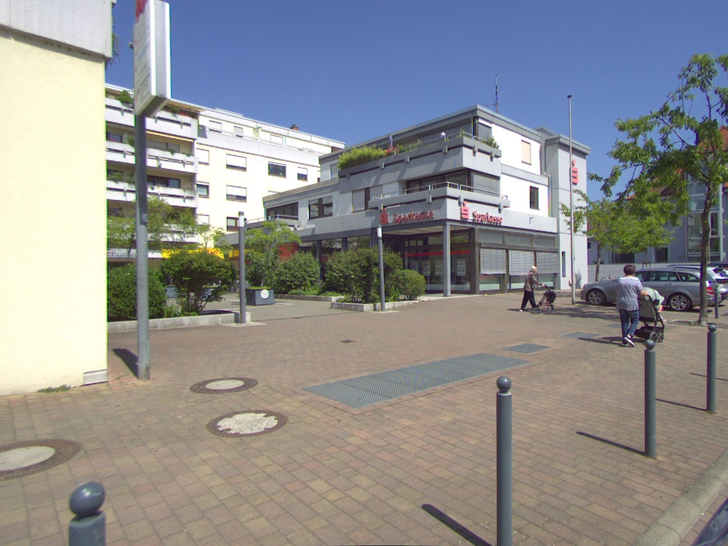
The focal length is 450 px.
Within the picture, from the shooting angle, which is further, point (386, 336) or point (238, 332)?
point (238, 332)

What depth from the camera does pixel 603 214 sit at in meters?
19.8

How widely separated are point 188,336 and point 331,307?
814 centimetres

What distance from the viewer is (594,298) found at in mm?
17082

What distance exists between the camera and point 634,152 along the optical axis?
12329 millimetres

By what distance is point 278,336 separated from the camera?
960 centimetres

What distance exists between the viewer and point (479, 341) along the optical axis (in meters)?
8.95

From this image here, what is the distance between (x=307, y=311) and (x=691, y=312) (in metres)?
12.9

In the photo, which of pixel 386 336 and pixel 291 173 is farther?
pixel 291 173

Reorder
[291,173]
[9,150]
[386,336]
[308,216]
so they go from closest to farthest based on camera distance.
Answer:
[9,150] → [386,336] → [308,216] → [291,173]

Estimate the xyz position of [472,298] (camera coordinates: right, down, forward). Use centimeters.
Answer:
(459, 104, 1890)

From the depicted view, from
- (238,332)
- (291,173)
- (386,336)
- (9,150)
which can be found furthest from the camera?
(291,173)

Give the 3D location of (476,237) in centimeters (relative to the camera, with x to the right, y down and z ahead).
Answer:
(555, -169, 2200)

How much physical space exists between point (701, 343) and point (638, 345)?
1392mm

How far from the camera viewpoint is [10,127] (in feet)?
16.9

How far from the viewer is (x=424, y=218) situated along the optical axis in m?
21.4

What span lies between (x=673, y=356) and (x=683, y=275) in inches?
380

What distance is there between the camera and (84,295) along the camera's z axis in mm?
5631

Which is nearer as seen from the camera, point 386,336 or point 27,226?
point 27,226

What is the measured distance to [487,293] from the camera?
2197 cm

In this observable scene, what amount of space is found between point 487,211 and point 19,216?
66.2ft

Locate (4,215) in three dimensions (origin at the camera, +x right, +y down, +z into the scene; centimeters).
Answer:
(-393, -61, 515)

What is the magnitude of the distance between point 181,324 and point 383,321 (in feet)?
17.5
